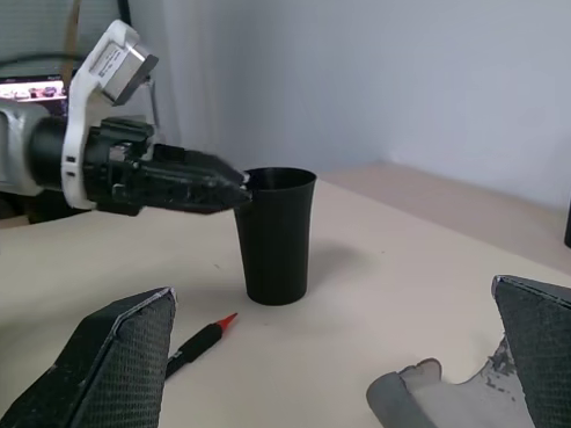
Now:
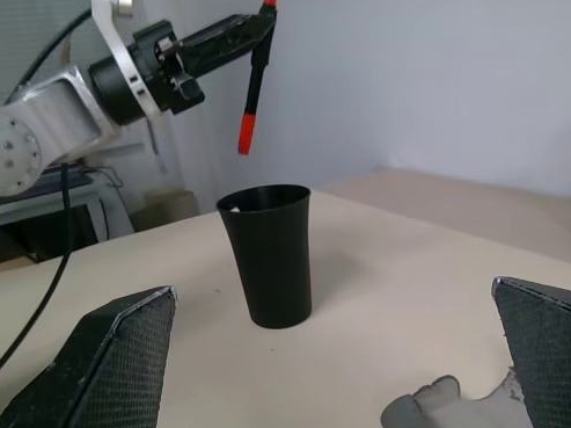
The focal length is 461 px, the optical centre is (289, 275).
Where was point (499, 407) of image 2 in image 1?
[476, 392]
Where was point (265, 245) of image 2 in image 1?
[270, 224]
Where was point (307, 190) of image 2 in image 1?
[313, 176]
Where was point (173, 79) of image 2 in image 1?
moved
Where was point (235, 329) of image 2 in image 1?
[232, 303]
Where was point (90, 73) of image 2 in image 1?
moved
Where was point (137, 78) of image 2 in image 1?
moved
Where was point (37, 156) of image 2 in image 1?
moved
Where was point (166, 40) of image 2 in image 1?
moved
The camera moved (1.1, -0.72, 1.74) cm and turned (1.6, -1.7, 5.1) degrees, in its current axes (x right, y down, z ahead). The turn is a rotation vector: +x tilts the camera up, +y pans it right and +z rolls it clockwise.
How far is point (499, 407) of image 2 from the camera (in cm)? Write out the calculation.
Match in image 1: (476, 392)
Lens distortion: small
Corrected for the turn = (476, 392) rotated by (-1.6, 1.7, -5.1) degrees = (504, 389)
Disparity in y = 389 − 407 = -18 px
Pixels from centre = 389 − 275 = 114 px
Depth = (focal length × move down − pixels from centre × move ahead) / disparity = (461 × (-0.72) − 114 × 1.74) / (-18) = (-331.92 − 198.36) / (-18) = -530.28 / (-18) = 29.5 cm
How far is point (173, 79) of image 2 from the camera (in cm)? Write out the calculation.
Match in image 1: it moved, so can't triangulate
Depth ≈ 34.0 cm
